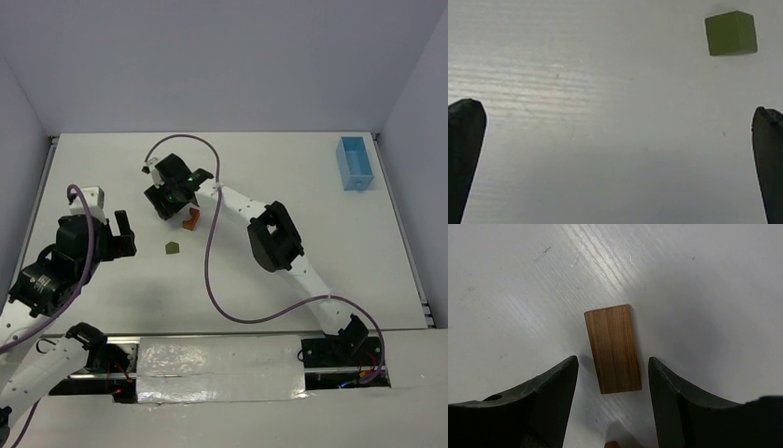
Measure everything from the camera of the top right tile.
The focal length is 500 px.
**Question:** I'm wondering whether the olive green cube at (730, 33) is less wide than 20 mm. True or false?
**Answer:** false

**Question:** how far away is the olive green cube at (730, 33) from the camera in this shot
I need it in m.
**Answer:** 0.365 m

